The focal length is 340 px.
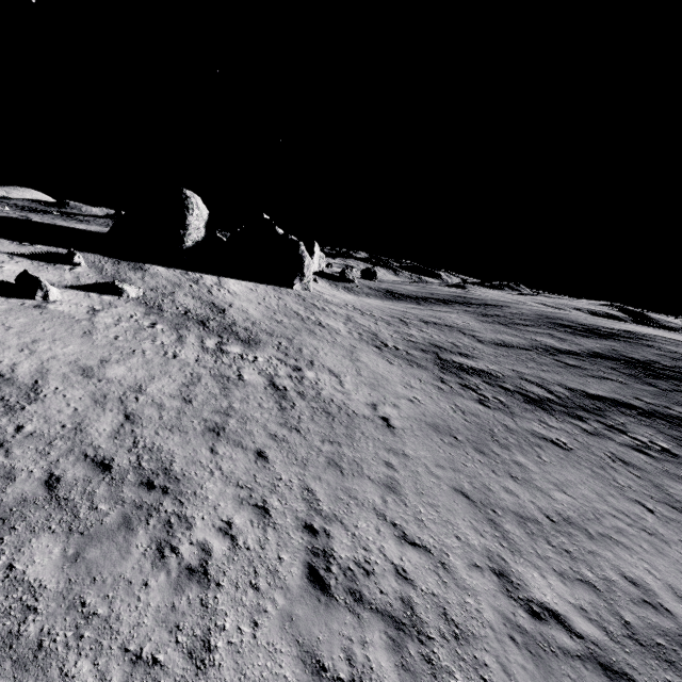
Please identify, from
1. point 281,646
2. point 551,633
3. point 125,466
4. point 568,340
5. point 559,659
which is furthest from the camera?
point 568,340

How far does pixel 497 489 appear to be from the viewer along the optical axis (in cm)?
1155

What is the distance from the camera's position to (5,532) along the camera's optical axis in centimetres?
648

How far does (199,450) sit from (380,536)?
5.70 m

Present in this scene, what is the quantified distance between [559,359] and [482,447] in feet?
74.0

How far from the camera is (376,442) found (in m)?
13.0

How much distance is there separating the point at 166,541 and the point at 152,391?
6814 millimetres

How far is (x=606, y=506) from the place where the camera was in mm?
11734

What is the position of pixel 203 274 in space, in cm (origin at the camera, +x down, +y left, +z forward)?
(-620, 1286, 3177)

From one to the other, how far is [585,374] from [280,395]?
85.5ft

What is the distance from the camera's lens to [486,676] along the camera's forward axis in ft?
19.8

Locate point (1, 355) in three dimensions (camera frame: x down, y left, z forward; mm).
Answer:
(498, 11749, 11805)

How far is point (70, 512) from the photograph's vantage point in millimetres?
7215

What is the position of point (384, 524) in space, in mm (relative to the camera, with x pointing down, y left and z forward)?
(4860, -1141, 9016)

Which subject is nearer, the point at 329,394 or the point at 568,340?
the point at 329,394

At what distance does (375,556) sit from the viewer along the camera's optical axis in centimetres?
798

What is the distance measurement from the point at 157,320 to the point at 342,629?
18.1 m

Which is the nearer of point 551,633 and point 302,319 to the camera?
point 551,633

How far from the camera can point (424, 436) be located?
1423 centimetres

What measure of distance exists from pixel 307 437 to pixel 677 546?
39.1ft

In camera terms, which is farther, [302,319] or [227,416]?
[302,319]

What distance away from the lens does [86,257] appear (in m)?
24.9

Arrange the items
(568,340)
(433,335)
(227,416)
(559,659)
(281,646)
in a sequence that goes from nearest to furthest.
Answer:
(281,646)
(559,659)
(227,416)
(433,335)
(568,340)
